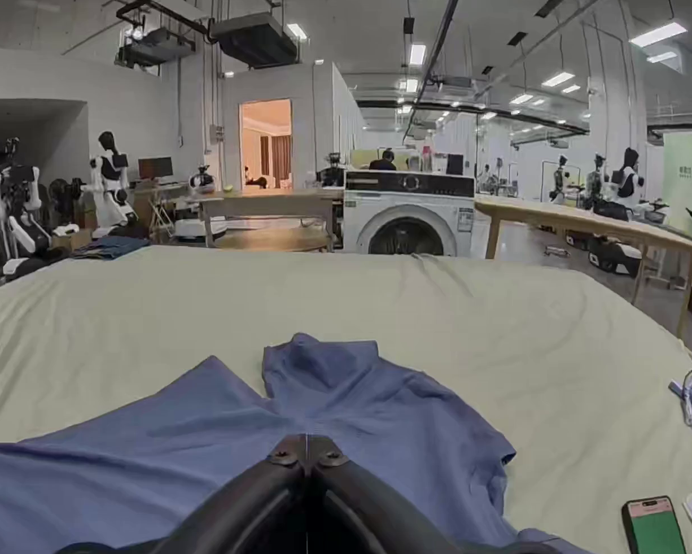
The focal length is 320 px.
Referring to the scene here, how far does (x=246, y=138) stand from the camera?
628.8 cm

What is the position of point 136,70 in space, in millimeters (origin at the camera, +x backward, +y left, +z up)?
(-4176, 3590, 3831)

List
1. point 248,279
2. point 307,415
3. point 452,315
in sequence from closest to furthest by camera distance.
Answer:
point 307,415 → point 452,315 → point 248,279

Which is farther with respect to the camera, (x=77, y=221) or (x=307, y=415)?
(x=77, y=221)

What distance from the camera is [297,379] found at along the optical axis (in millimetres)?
370

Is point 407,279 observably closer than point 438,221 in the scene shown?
Yes

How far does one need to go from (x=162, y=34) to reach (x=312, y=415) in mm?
6115

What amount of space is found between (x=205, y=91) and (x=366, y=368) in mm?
6610

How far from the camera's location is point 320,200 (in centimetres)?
150.6

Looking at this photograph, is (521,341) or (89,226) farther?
(89,226)

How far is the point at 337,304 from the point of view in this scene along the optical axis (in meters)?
0.639

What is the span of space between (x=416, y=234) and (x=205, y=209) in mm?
1124

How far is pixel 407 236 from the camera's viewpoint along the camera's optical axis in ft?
4.748

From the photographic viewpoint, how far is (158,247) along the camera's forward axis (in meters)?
1.142

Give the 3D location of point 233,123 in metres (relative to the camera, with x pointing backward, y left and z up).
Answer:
(-5.932, 2.235, 3.237)

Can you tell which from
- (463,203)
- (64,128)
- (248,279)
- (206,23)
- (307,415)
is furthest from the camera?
(206,23)

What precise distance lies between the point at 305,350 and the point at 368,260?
24.10 inches

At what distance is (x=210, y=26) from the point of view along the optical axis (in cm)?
422.8

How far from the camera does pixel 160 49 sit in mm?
4087

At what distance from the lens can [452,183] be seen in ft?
4.353

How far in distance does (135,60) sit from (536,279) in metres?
6.790

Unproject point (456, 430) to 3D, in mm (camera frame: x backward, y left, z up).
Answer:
(-294, -118, -153)

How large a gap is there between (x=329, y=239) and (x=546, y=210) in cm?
115.0
